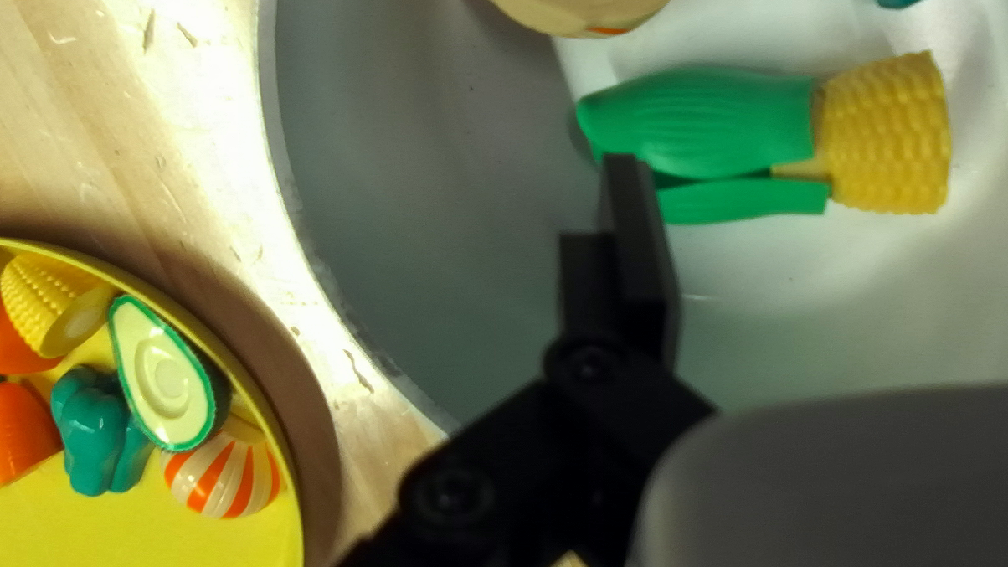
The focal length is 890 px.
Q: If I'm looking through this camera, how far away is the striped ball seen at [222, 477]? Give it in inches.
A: 14.3 in
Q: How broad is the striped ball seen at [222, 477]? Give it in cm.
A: 4.2 cm
